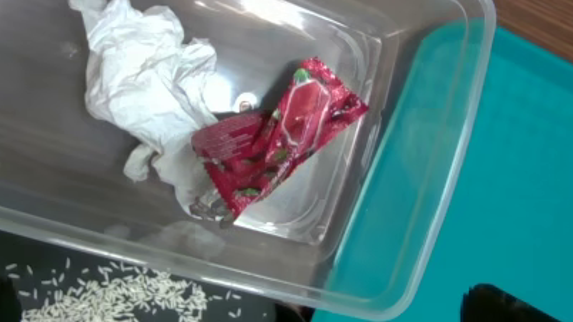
How far must I push the gripper forward so the fingertips line up with the teal tray at (569, 228)? Answer in cm. Return JSON. -> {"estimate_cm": 24.2}
If you want to line up with the teal tray at (569, 228), is it a left or a right move? Return JSON. -> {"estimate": "right"}
